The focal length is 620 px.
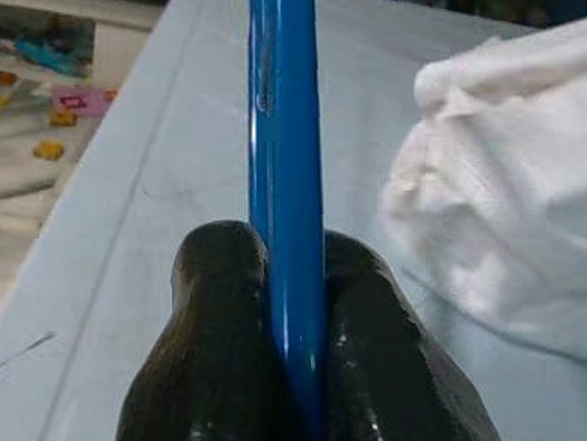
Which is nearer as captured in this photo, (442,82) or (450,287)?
(450,287)

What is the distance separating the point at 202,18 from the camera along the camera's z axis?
0.552 metres

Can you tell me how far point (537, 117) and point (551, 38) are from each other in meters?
0.103

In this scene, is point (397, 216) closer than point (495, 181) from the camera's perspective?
No

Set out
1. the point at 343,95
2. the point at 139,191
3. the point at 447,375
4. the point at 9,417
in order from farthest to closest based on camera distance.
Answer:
the point at 343,95, the point at 139,191, the point at 9,417, the point at 447,375

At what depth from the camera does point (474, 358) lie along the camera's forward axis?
23.0cm

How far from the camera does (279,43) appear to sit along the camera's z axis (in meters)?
0.089

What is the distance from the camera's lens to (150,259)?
238mm

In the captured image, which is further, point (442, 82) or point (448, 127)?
point (442, 82)

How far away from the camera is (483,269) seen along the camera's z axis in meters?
0.247

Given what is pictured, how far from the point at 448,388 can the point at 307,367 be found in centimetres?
1.5

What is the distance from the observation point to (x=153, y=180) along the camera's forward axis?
290 mm

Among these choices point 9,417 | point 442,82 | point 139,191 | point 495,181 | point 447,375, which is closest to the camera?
point 447,375

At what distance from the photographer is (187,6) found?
579 millimetres

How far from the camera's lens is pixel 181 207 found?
0.903 feet

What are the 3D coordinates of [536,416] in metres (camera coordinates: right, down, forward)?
(0.080, 0.065, 0.213)

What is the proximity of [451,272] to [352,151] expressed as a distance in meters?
0.124

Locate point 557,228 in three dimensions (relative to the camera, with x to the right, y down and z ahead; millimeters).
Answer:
(90, 3, 219)

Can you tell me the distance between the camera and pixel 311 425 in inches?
2.60

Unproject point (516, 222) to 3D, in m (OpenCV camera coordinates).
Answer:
(0.077, 0.001, 0.223)

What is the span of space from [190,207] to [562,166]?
15.0 cm

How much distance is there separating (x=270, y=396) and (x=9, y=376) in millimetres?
145

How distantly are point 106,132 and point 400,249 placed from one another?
0.166m
